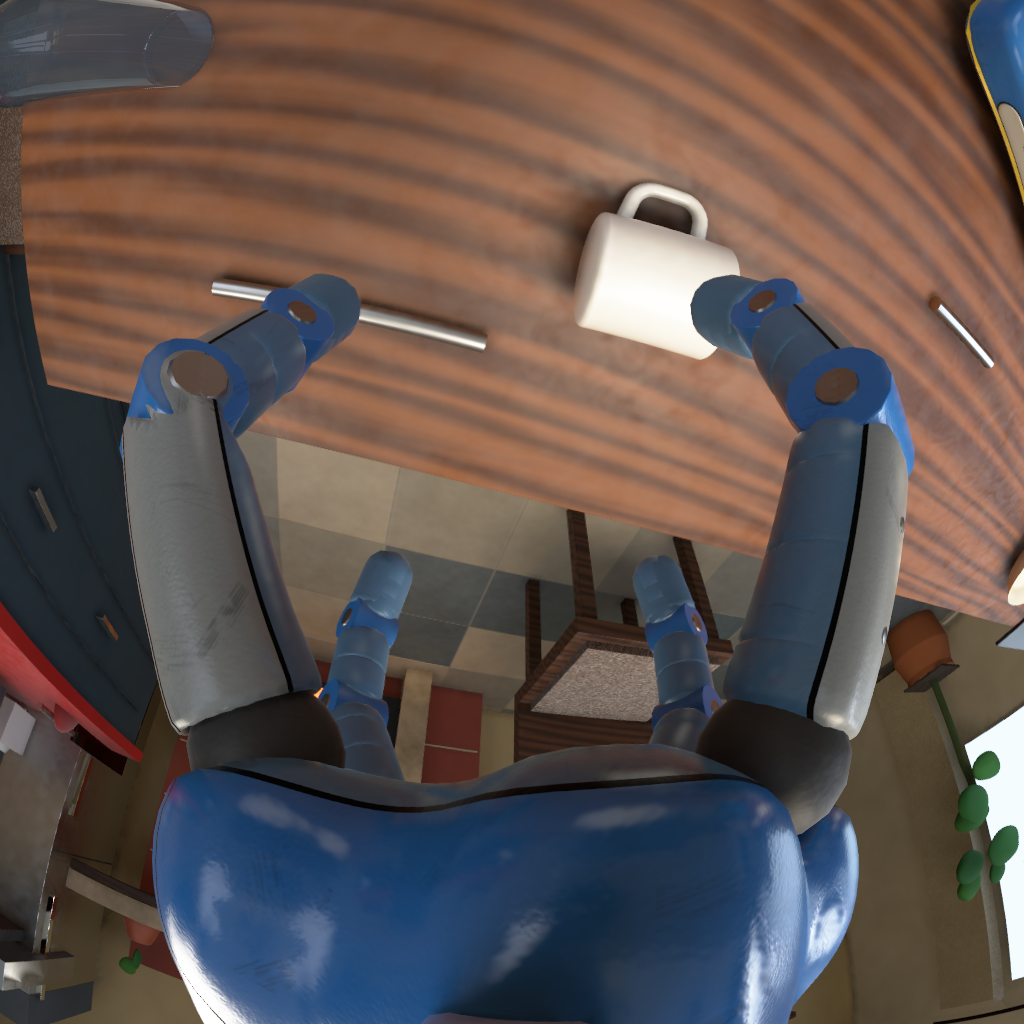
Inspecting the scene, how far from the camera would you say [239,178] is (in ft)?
0.84

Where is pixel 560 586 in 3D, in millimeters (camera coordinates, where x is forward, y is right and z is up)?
(1873, 191, -293)

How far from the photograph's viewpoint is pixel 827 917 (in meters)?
0.03

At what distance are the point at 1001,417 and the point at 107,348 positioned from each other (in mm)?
1013

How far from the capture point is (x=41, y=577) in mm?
805

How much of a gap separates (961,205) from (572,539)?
1.30 metres

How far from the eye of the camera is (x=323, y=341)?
85 mm

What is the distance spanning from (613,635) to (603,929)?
4.080 ft

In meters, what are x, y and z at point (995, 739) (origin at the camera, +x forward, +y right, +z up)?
(1.602, 2.918, -1.373)

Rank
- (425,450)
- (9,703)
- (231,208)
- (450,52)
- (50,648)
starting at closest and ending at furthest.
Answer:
(450,52)
(231,208)
(425,450)
(50,648)
(9,703)

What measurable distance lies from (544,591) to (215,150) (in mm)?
1793

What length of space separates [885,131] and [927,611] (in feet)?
9.94

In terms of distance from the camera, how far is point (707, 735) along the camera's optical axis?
0.154 ft

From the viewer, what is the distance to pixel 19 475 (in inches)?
26.80

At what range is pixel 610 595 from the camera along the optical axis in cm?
191.3

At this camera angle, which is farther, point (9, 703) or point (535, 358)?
point (9, 703)

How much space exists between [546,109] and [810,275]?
23.9cm

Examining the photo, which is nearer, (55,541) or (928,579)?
(928,579)

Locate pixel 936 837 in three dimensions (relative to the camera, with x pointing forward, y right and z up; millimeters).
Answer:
(1608, 2576, -1976)

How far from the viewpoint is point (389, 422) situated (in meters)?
0.42

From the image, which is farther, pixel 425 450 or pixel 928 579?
pixel 928 579

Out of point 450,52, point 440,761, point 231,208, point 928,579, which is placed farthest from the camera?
point 440,761

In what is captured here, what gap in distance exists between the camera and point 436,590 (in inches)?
75.01
